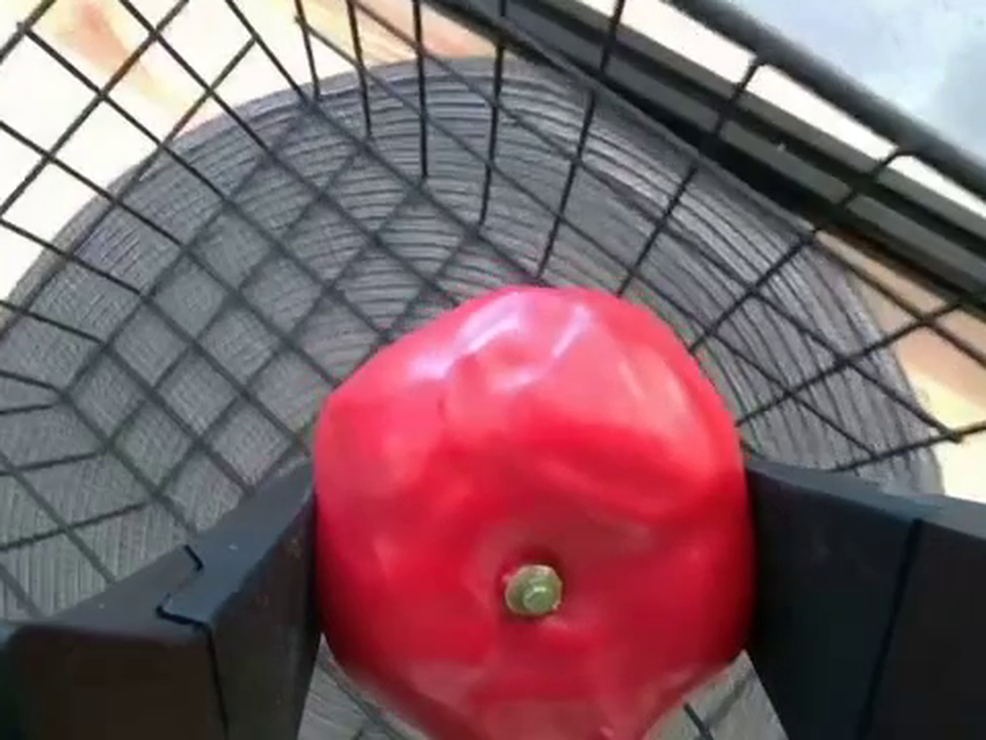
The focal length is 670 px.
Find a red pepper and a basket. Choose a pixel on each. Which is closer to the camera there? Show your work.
Red pepper: at (533, 516), depth ≈ 8.0 cm
Basket: at (214, 183), depth ≈ 26.9 cm
Compare the depths: 8.0 < 26.9
Closer: red pepper
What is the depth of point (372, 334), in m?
0.250
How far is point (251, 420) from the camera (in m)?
0.252
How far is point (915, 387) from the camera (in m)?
0.221
